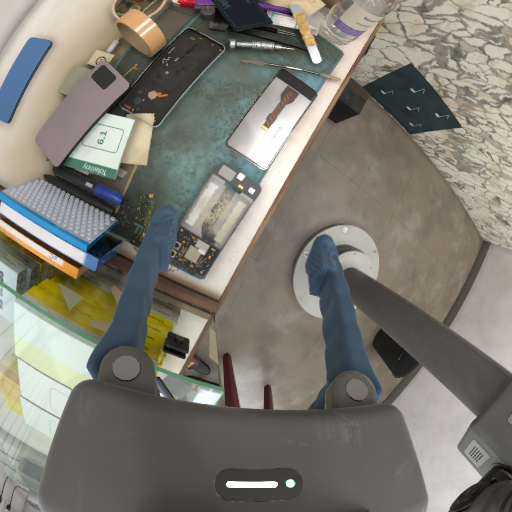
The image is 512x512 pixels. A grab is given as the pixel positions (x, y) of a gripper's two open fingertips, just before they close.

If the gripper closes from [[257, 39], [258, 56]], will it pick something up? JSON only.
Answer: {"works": true}

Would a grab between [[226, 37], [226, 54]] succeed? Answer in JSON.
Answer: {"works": false, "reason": "blocked"}

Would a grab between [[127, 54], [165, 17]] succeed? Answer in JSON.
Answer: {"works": true}

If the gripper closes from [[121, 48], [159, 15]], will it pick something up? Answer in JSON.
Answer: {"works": true}

